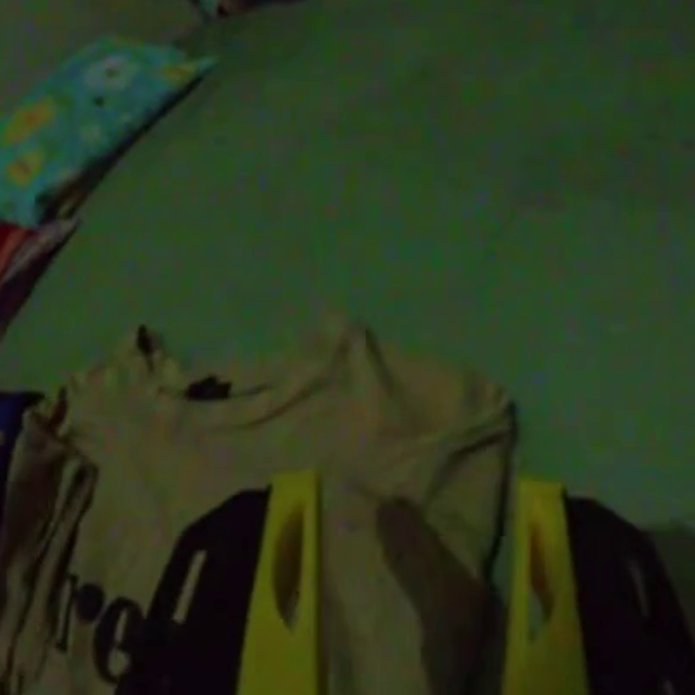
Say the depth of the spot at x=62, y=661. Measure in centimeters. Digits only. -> 33.7
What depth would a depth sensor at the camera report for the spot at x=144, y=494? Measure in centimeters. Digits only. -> 37.8
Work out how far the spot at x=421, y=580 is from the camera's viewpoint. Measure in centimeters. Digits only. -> 22.8
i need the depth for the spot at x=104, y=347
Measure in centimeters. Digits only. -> 56.1
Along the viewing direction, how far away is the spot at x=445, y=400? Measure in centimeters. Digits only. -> 28.8
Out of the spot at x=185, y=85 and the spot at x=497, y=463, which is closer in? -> spot at x=497, y=463
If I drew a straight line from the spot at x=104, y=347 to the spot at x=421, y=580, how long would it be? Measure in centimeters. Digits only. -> 48.5
